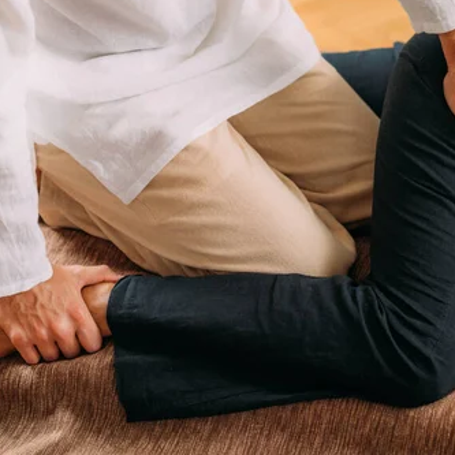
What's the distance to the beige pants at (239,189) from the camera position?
I'd say 73.2 inches.

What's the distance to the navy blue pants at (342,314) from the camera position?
I'd say 69.8 inches.

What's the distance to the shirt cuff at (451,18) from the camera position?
I'd say 71.7 inches.

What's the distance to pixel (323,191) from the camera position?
I'd say 79.3 inches.

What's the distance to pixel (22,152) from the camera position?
I'd say 69.2 inches.

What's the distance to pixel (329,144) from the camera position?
I'd say 78.7 inches.

